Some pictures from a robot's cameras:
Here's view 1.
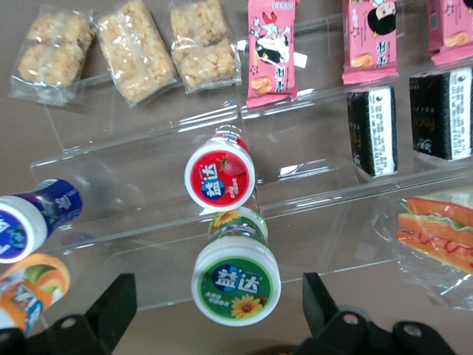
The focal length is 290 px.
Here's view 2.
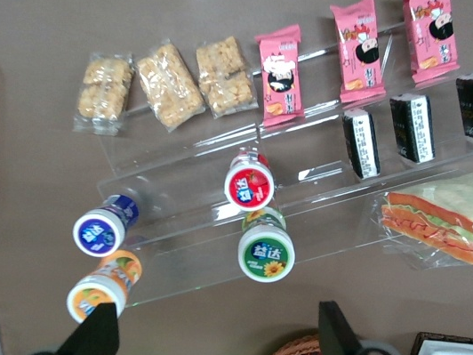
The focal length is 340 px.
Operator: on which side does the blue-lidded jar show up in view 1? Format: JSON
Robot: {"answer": "left"}
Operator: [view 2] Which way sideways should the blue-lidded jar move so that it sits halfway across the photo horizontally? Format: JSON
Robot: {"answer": "right"}
